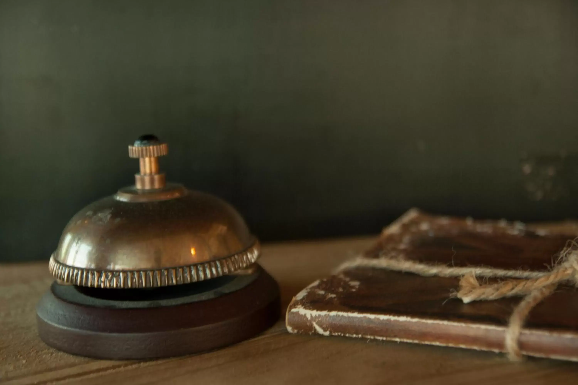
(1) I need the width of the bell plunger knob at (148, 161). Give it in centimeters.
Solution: 1.4 cm
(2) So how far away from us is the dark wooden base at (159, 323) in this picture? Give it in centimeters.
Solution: 31.7 cm
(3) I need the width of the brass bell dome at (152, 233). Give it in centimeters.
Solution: 6.7 cm
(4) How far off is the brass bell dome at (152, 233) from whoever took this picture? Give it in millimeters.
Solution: 322 mm
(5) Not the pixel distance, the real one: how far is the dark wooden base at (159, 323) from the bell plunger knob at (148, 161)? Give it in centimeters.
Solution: 6.3 cm
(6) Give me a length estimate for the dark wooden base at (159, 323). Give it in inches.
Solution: 3.3 in
